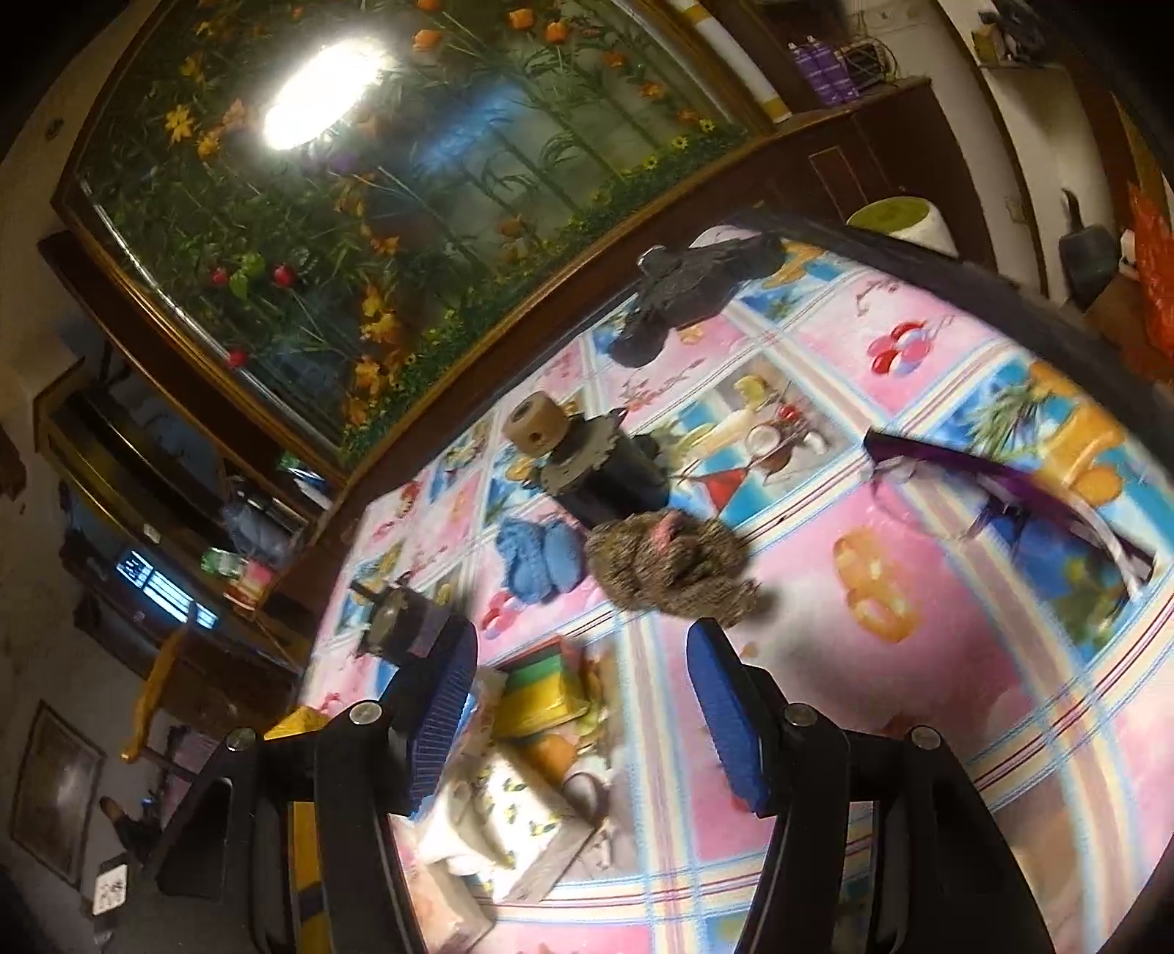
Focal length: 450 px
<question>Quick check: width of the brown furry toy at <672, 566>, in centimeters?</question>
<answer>Something like 4.3 centimeters.</answer>
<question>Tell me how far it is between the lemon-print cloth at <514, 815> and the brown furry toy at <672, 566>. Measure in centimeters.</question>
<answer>Around 12.7 centimeters.</answer>
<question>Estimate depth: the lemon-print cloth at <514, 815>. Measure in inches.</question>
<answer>6.3 inches or so.</answer>
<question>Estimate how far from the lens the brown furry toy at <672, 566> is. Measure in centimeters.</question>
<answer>17.0 centimeters or so.</answer>
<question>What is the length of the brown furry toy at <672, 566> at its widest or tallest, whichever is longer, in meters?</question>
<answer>It's 0.075 meters long.</answer>
